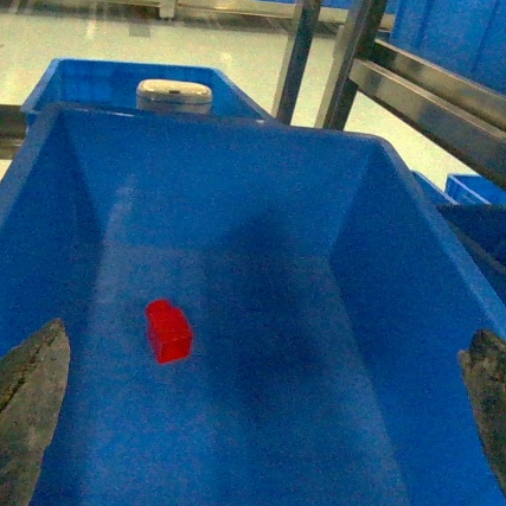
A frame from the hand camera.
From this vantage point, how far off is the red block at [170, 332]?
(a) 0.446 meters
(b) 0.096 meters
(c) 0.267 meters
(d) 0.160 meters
(a) 0.446 meters
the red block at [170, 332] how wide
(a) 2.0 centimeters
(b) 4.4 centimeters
(b) 4.4 centimeters
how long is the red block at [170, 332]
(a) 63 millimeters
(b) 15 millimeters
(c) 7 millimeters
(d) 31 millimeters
(a) 63 millimeters
